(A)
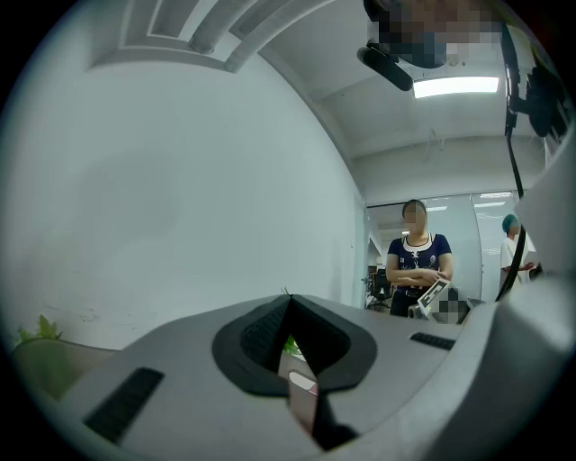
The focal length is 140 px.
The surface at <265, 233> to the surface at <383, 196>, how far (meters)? 2.51 meters.
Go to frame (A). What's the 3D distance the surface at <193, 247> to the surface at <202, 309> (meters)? 0.20 meters.
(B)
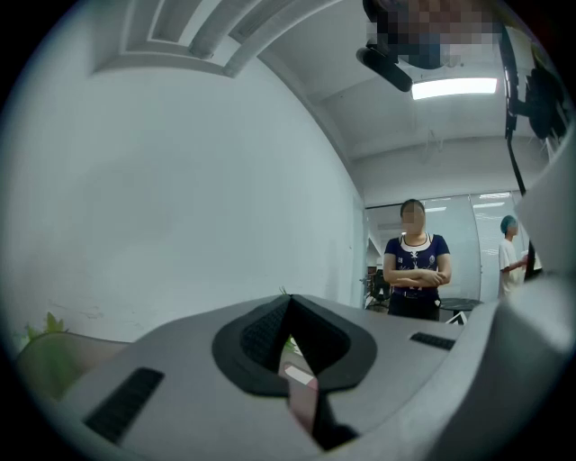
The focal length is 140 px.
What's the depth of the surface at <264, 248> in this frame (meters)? 0.58 meters.
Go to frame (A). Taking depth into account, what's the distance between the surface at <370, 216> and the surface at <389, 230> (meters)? 1.56 meters.
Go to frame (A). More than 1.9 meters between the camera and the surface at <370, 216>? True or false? True.
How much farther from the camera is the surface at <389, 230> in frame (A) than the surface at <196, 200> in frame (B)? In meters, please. 3.06 meters.
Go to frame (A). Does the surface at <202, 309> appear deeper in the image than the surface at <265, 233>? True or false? False.
